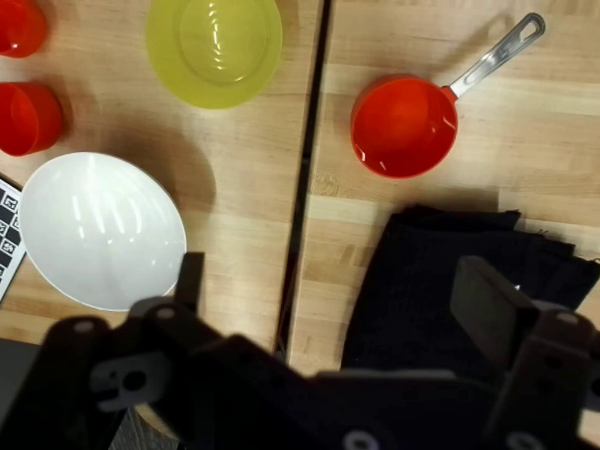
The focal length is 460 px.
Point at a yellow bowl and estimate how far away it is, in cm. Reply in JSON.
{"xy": [213, 38], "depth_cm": 43.4}
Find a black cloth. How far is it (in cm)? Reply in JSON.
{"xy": [405, 335], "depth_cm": 49.5}
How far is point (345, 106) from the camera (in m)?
0.443
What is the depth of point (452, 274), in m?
0.457
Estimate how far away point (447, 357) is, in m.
0.494
